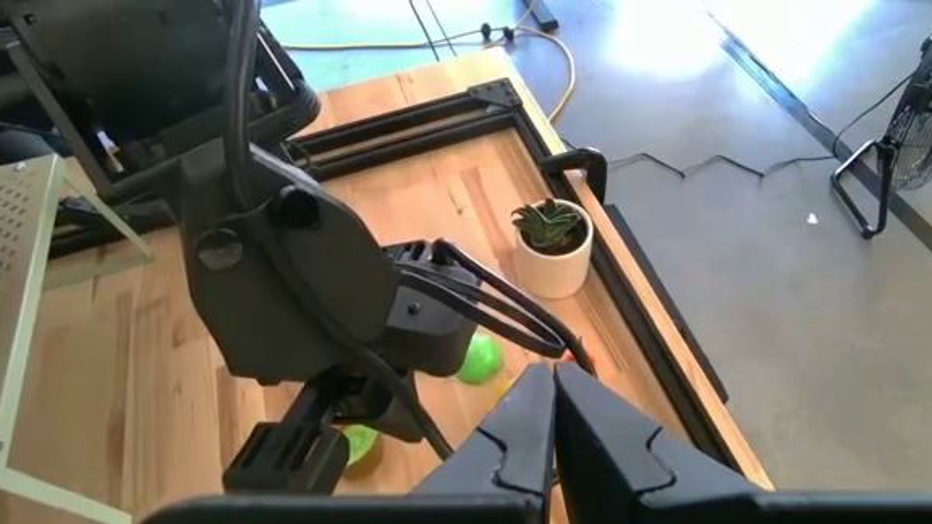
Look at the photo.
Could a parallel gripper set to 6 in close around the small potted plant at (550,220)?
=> Yes.
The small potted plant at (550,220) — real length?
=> About 10.0 cm.
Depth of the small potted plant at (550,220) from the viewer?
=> About 50.7 cm.
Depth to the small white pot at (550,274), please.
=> About 51.7 cm.
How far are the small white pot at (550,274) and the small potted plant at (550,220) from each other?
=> About 5.2 cm.
